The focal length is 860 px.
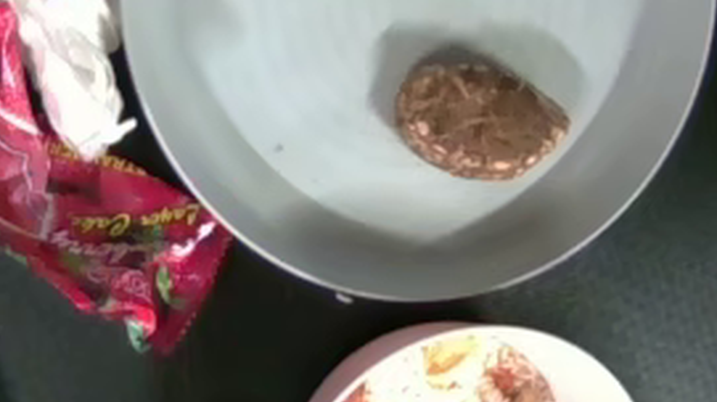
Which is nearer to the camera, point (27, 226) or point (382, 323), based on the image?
point (27, 226)

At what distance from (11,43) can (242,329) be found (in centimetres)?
11.6

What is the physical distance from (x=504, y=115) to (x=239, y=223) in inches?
3.38

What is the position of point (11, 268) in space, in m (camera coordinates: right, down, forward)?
(-0.107, 0.021, 0.260)

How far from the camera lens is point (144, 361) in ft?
0.898

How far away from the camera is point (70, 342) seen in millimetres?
267

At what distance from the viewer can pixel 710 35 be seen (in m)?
0.281

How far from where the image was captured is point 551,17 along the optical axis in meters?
0.288

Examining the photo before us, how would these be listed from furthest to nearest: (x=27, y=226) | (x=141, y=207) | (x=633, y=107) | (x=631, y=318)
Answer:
(x=631, y=318) > (x=633, y=107) > (x=141, y=207) > (x=27, y=226)

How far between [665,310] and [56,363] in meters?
0.214

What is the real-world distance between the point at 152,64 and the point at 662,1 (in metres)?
0.166

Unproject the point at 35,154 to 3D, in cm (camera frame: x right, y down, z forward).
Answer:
(-9.1, -1.3, 23.8)

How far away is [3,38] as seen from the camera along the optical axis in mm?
213

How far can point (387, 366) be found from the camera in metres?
0.271

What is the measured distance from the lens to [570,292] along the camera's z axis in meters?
0.307

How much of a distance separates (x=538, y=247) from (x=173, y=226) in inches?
4.65

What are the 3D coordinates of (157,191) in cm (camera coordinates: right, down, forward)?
(-6.0, -0.3, 25.5)

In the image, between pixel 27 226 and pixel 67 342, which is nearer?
pixel 27 226

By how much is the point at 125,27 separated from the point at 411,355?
13.4 centimetres

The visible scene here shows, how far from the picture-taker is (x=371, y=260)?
27.9cm

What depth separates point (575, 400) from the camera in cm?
28.6

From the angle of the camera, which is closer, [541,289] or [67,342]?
[67,342]

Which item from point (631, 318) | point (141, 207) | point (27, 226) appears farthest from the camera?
point (631, 318)
